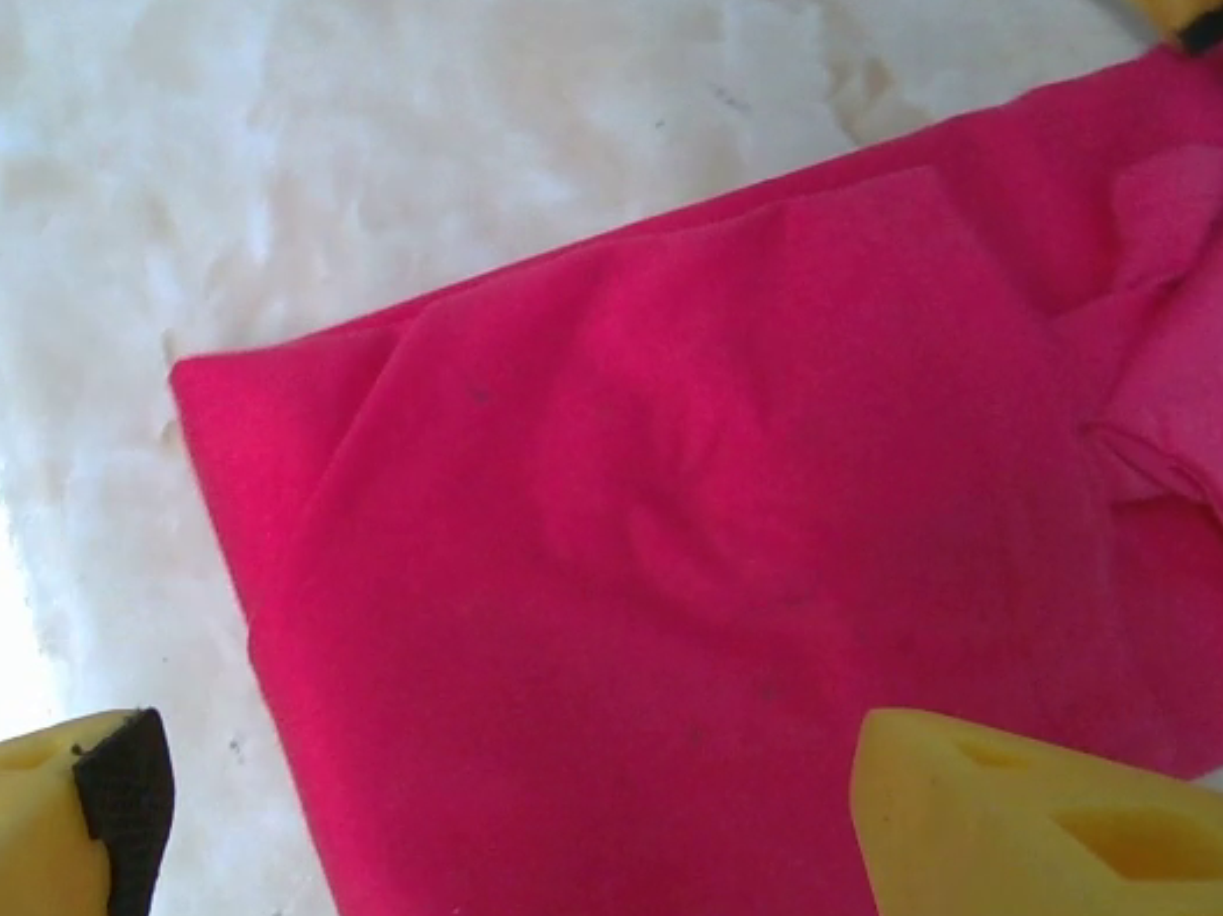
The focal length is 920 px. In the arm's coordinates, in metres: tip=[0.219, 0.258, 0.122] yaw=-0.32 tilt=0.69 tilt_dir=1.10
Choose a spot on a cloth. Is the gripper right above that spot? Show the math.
Cloth: at (591, 528)
Where the gripper would land: (452, 693)
Gap right in the image ≈ 0.030 m
Gap up in the image ≈ 0.033 m
Image right, in the arm's axes = (cos(yaw), sin(yaw)) = (cos(-0.32), sin(-0.32)) = (0.949, -0.315)
Image up, in the arm's axes = (-sin(yaw), cos(yaw)) = (0.315, 0.949)
Move = gap right × image right + gap up × image up = 0.030 × (0.949, -0.315) + 0.033 × (0.315, 0.949) = (0.039, 0.022) m
Goal = tip + move = (0.219, 0.258) + (0.039, 0.022) = (0.258, 0.280) m
Length of the move = √(0.039² + 0.022²) = 0.045 m
Lined up (within 0.02 m)? 0.045 ≥ 0.02, so no
